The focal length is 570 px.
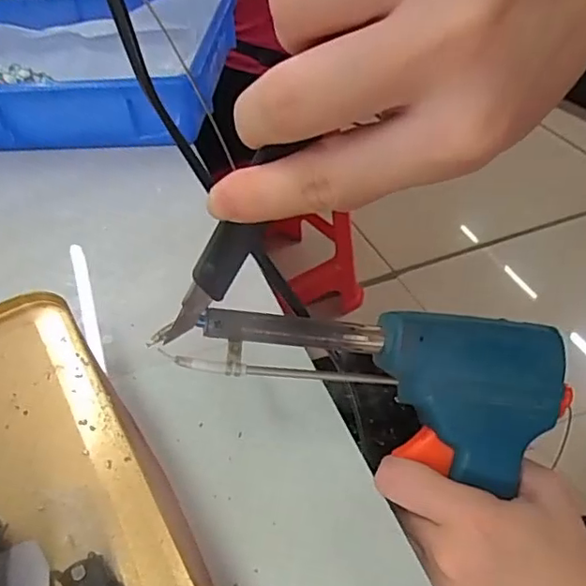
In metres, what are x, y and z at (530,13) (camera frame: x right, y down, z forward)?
(0.055, -0.064, 0.150)

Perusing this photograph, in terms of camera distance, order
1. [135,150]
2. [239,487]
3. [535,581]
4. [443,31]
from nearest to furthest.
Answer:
[443,31] < [535,581] < [239,487] < [135,150]

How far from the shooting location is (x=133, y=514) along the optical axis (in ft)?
0.643

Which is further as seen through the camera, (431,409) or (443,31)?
(431,409)

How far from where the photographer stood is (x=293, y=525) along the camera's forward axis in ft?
0.836

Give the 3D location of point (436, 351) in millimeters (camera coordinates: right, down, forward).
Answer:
(62, 27, 252)

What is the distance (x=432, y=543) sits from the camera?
9.63 inches

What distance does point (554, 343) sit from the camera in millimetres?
263

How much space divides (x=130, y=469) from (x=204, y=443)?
83mm

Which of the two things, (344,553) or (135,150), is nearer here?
(344,553)

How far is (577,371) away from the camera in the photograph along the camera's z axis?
1272mm

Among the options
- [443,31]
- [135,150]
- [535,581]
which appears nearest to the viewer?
[443,31]

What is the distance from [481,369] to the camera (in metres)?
0.257

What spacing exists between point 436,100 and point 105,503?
17.0 cm

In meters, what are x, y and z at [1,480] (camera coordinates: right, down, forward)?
(-0.117, 0.075, 0.209)

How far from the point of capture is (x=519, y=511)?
0.249 m

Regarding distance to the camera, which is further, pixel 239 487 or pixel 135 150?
pixel 135 150

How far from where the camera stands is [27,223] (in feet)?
1.508

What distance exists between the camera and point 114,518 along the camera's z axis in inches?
7.64

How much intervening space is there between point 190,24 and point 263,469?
1.787ft

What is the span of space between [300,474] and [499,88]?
0.632 ft

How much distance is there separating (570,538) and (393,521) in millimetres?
78

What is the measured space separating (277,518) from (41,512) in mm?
109
